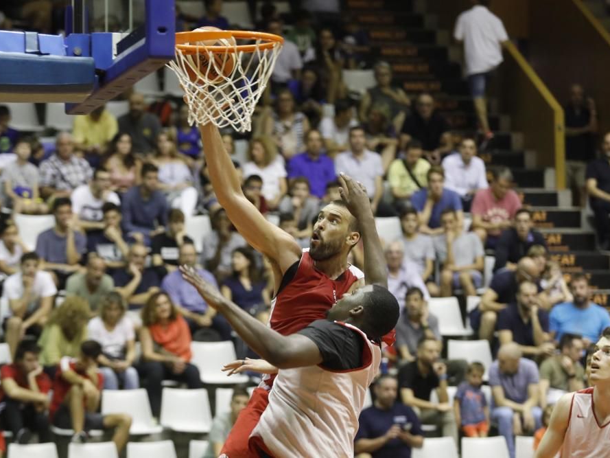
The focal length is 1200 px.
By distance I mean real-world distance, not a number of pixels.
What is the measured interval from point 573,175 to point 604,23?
8.39 ft

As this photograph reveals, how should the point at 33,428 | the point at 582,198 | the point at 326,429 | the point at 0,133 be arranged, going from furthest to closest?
the point at 582,198 → the point at 0,133 → the point at 33,428 → the point at 326,429

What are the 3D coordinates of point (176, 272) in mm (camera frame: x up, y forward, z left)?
(-426, 11596, 1251)

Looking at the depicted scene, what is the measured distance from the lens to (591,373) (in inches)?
252

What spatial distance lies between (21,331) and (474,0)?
859 centimetres

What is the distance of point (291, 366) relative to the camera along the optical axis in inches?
182

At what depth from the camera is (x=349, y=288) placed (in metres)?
5.74

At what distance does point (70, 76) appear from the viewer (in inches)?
207

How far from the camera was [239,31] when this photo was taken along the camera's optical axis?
5827mm

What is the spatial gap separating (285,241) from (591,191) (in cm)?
928

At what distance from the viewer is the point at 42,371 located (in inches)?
411

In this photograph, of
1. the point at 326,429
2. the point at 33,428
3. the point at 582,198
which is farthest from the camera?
the point at 582,198

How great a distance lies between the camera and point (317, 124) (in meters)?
14.4

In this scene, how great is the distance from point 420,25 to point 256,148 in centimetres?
550

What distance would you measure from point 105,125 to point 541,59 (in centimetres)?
708

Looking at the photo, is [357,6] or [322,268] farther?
[357,6]

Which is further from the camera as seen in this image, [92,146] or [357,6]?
[357,6]

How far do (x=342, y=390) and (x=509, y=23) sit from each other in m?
13.3

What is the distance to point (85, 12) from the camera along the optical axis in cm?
560

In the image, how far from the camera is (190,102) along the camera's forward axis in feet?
19.0

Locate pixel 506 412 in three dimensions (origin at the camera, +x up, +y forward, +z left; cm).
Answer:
(-169, 1102, -185)

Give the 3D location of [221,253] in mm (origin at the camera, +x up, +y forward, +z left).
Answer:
(-245, 11872, 824)

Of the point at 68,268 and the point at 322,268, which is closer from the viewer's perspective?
the point at 322,268
